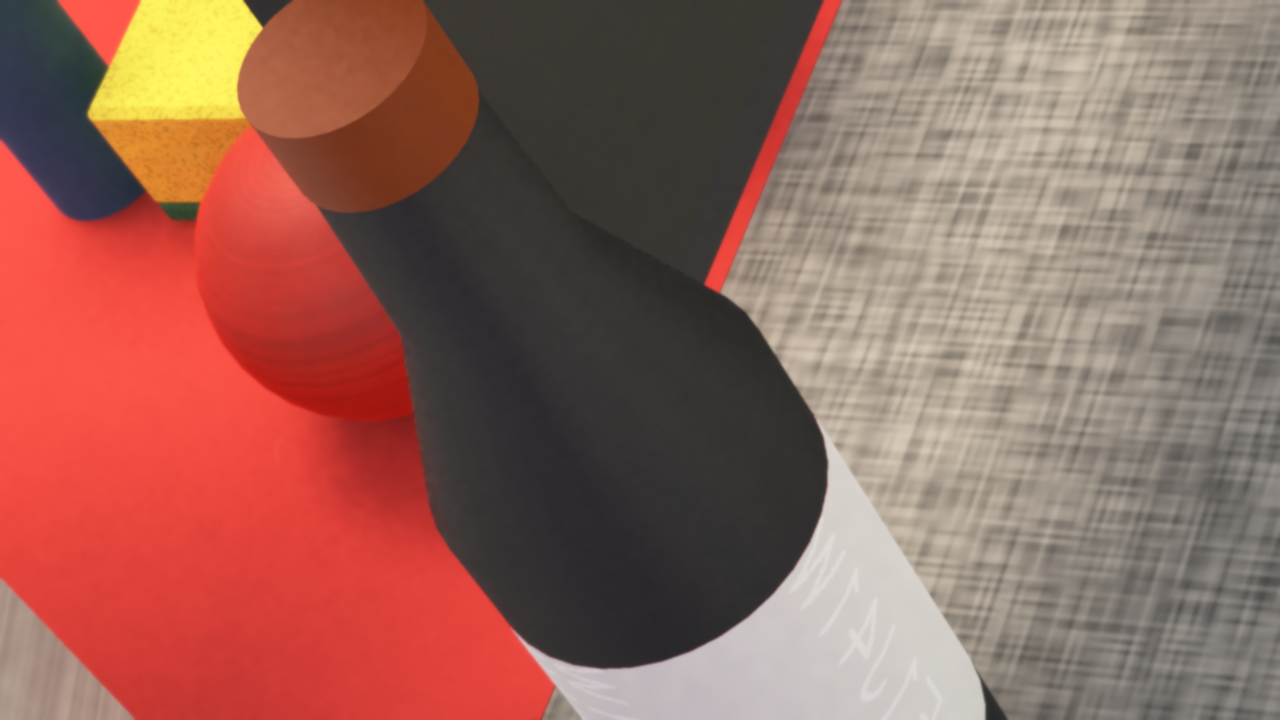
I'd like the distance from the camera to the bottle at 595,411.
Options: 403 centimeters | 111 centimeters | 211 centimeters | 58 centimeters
58 centimeters
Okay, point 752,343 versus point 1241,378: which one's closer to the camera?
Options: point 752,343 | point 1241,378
point 752,343
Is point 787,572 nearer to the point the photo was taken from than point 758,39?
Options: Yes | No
Yes
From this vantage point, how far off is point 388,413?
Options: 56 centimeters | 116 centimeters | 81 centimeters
81 centimeters
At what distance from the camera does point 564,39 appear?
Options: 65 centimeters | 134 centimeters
65 centimeters
